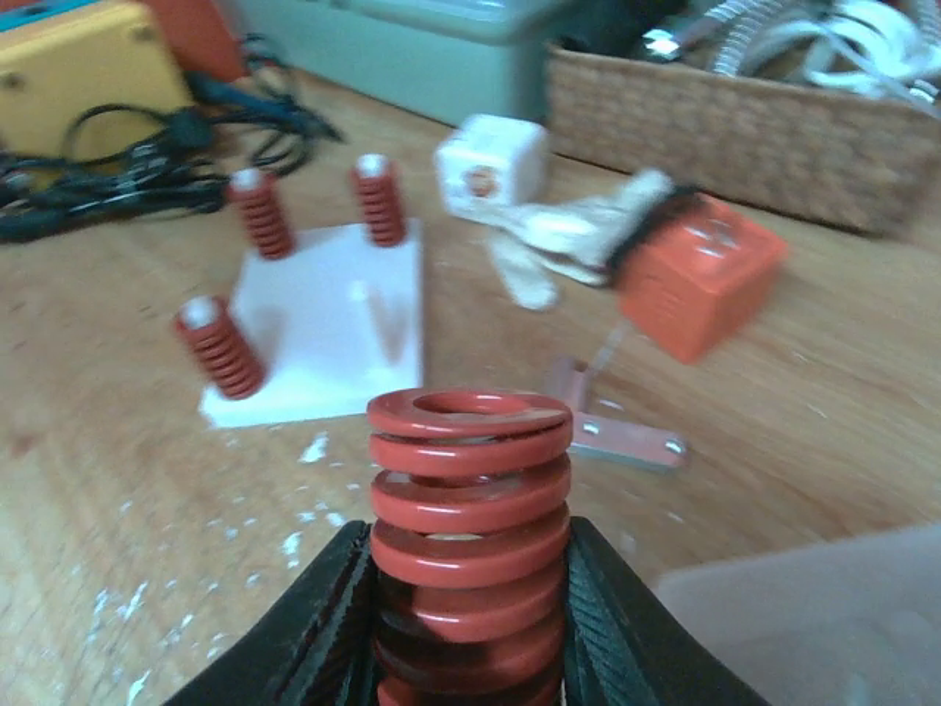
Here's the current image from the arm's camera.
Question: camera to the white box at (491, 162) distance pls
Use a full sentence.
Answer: Judging by eye, the white box at (491, 162) is 0.377 m from the camera.

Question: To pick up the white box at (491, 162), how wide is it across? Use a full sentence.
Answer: The estimated width of the white box at (491, 162) is 0.082 m.

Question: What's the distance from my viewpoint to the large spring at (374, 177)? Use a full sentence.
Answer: In this image, the depth of the large spring at (374, 177) is roughly 0.354 m.

